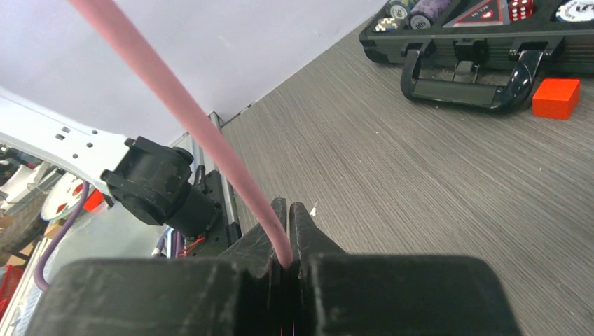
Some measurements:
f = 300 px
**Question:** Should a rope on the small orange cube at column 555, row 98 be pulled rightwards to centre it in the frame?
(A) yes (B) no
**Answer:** (B) no

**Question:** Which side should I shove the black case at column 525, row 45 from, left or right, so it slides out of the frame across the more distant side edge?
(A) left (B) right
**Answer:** (B) right

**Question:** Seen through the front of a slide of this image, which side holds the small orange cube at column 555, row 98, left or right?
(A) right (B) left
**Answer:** (A) right

